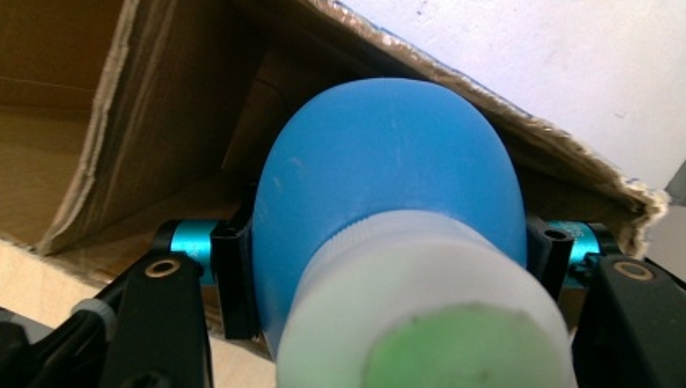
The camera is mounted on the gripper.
Give me the range from the camera to the point at (545, 137). Answer in cm.
It's roughly 9.3 centimetres from the lens.
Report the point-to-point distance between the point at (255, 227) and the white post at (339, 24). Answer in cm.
I can't answer that: there isn't a white post in the photo.
What's the z-distance of the point at (139, 77) from the camera, in cm?
The depth is 9.9 centimetres.
Locate the blue bottle with one point.
(382, 201)
